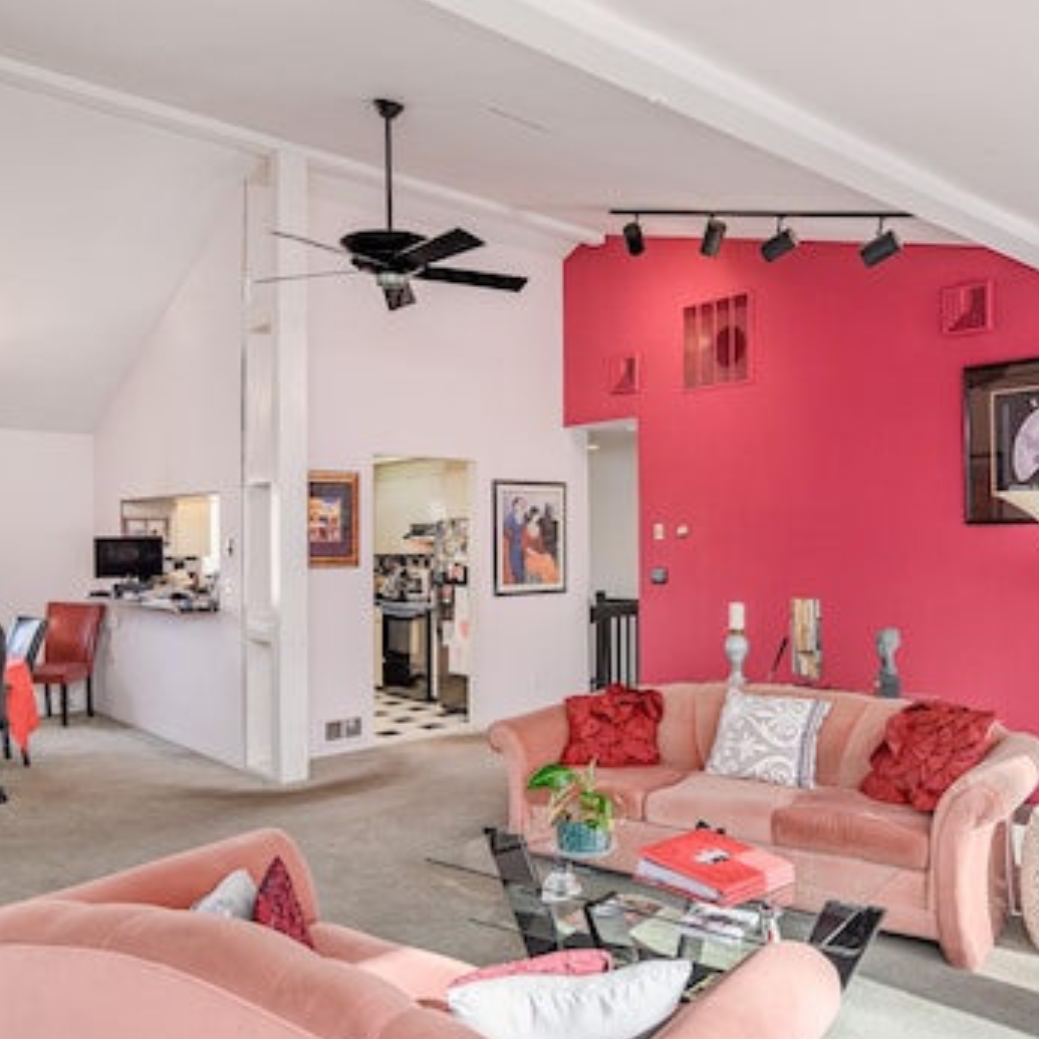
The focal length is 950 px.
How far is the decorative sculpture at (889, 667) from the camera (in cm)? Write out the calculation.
Opposite edges: (888, 627), (888, 698)
Physical size: about 34.1 cm
Size in the image = 698 - 627 = 71 px
Distance from the camera = focal length * physical size / size in the image = 950 * 34.1 / 71 = 456.3 cm
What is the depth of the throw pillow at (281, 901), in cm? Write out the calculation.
Opposite edges: (274, 857), (310, 948)
Physical size: about 20.3 cm
Size in the image = sqrt((310 - 274)^2 + (948 - 857)^2) = 98 px
Distance from the camera = focal length * physical size / size in the image = 950 * 20.3 / 98 = 196.8 cm
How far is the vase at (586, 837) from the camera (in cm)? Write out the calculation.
Opposite edges: (554, 839), (613, 839)
Physical size: about 18.1 cm
Size in the image = 613 - 554 = 59 px
Distance from the camera = focal length * physical size / size in the image = 950 * 18.1 / 59 = 291.4 cm
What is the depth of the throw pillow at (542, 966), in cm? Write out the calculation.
Opposite edges: (454, 977), (613, 965)
Physical size: about 28.2 cm
Size in the image = sqrt((613 - 454)^2 + (977 - 965)^2) = 159 px
Distance from the camera = focal length * physical size / size in the image = 950 * 28.2 / 159 = 168.5 cm
